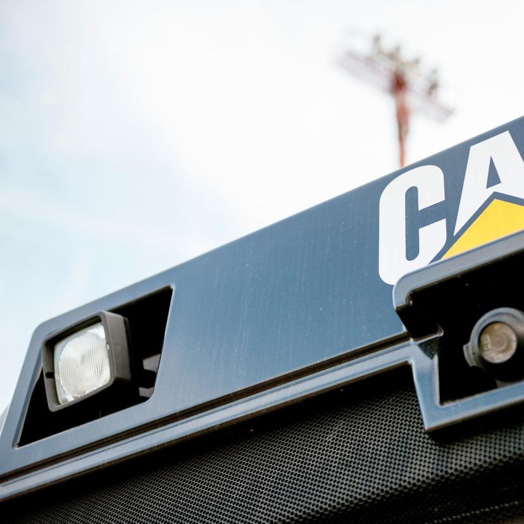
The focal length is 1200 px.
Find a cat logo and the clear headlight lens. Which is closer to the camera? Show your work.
Cat logo: at (486, 192), depth: about 135.5 cm
Clear headlight lens: at (81, 363), depth: about 155.0 cm
Comparison: 135.5 < 155.0
Answer: cat logo
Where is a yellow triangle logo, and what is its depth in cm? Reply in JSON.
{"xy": [497, 224], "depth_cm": 131.8}
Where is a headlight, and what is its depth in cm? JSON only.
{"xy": [87, 361], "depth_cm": 154.6}
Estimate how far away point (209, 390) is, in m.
1.425
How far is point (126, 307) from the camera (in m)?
1.608
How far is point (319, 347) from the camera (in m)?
1.369
